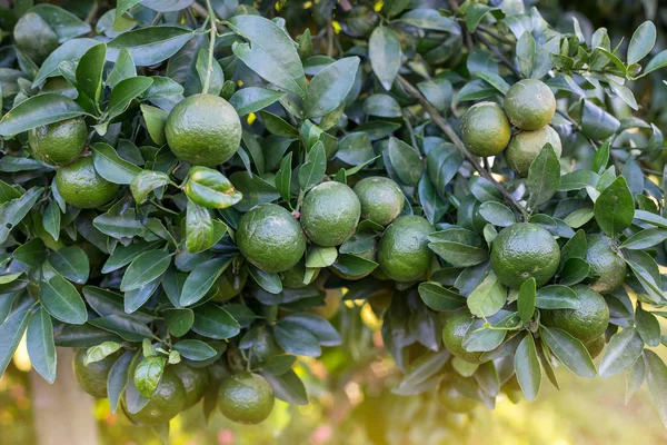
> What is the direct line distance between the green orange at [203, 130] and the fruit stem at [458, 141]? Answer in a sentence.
The vector from the green orange at [203, 130] to the fruit stem at [458, 141] has a length of 25.9 centimetres.
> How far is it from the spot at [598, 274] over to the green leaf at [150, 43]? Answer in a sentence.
The distance of the spot at [598, 274] from the green leaf at [150, 43] is about 40.9 centimetres.
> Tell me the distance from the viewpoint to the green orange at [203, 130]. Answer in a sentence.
The green orange at [203, 130] is at a depth of 66.0 centimetres.
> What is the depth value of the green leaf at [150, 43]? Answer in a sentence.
The green leaf at [150, 43] appears at a camera distance of 73.1 centimetres.
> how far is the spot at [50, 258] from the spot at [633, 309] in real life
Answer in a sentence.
The Euclidean distance from the spot at [633, 309] to the spot at [50, 258] measures 49.5 centimetres.
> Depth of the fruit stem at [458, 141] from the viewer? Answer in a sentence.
The fruit stem at [458, 141] lies at roughly 81.1 centimetres from the camera.
